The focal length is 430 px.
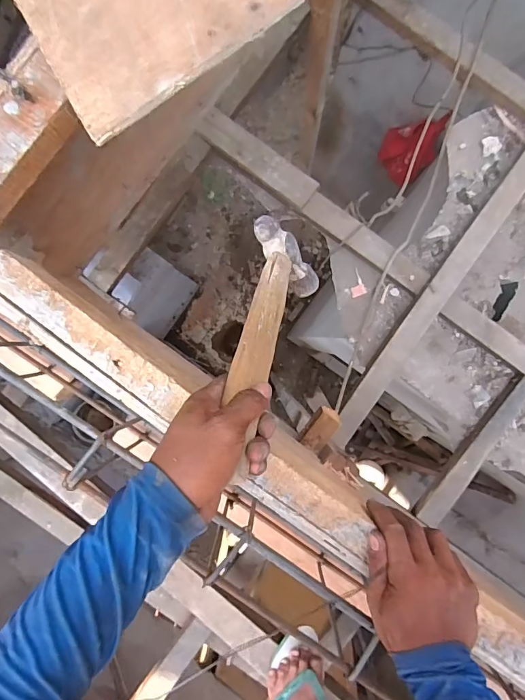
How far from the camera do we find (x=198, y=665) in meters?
1.683

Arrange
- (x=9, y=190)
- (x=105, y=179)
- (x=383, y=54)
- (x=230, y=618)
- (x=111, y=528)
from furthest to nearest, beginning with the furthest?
(x=383, y=54) > (x=230, y=618) > (x=105, y=179) > (x=9, y=190) > (x=111, y=528)

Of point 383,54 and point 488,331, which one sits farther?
point 383,54

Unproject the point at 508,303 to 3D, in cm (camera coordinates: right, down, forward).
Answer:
(63.2, -12.0, 110.1)

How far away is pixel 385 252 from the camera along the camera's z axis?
102.7 centimetres

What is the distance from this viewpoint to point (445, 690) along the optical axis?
357mm

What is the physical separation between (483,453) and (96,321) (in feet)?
3.225

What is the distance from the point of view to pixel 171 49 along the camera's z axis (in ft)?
1.176

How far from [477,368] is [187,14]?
99.2cm

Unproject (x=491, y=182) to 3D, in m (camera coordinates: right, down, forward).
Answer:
(0.563, -0.412, 1.053)

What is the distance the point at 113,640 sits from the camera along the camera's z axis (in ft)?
0.900

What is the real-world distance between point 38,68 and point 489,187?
3.344ft

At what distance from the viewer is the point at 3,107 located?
0.396 m

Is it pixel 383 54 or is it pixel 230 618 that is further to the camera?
pixel 383 54

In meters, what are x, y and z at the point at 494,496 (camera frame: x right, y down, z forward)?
(1.224, 0.775, 2.264)

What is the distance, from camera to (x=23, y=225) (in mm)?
530

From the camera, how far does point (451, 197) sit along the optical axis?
1.062 meters

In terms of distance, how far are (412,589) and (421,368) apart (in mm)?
774

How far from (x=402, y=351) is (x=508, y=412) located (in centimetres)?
31.0

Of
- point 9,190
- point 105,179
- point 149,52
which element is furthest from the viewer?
point 105,179

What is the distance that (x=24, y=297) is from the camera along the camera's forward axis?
16.22 inches

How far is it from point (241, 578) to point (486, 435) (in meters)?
0.677

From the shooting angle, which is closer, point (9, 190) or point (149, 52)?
point (149, 52)
